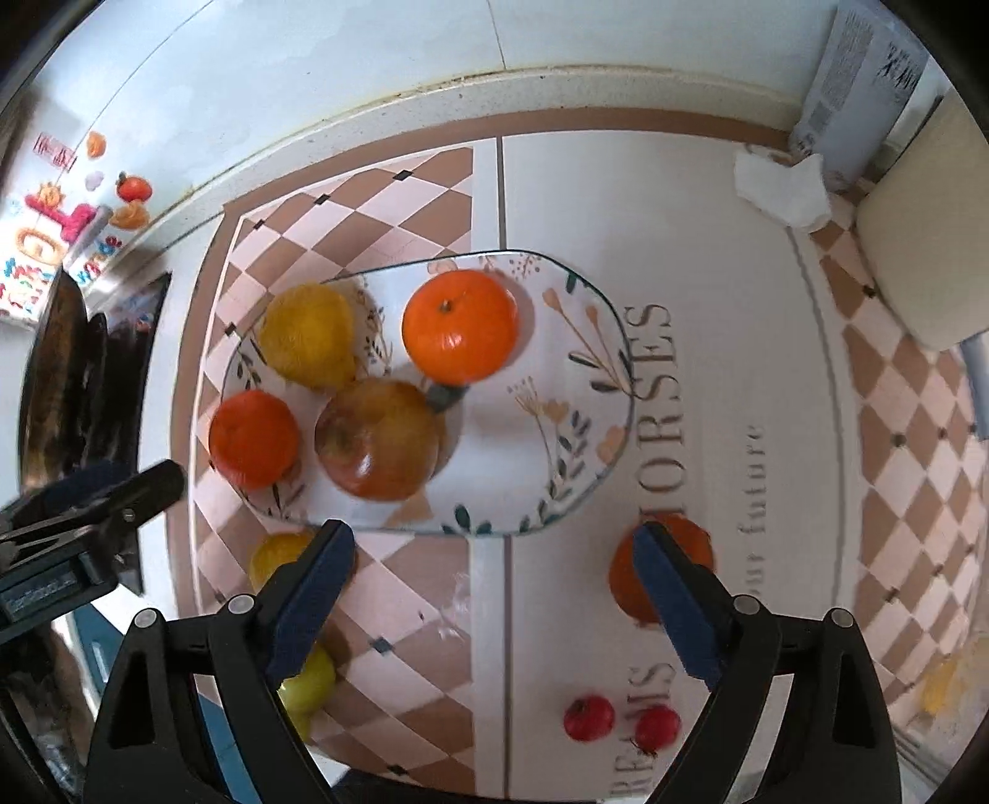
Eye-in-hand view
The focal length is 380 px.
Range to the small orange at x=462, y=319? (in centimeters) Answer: 17.4 cm.
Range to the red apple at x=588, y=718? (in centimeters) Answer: 15.9 cm.
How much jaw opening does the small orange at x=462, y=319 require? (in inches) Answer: 2.3 in.
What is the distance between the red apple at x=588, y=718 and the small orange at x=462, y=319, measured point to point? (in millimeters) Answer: 224 mm.
